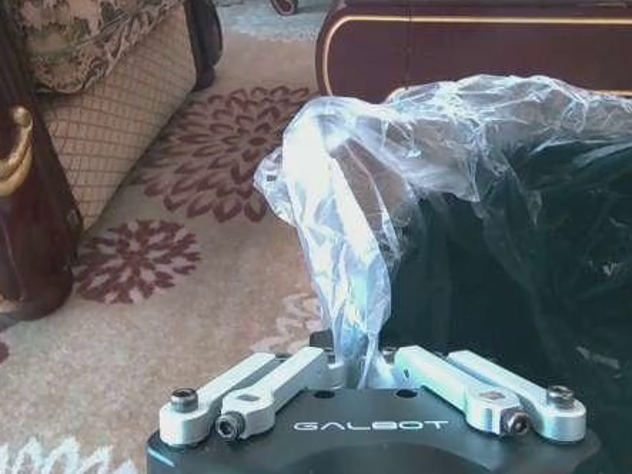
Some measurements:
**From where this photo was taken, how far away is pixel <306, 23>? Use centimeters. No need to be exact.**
approx. 194 cm

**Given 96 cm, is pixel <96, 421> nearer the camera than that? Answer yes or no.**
yes

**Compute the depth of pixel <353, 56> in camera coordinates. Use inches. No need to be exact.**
approx. 29 in

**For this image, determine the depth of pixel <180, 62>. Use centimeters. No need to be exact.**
approx. 134 cm

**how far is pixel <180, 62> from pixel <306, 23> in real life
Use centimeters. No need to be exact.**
approx. 75 cm

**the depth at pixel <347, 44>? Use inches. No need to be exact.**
approx. 29 in

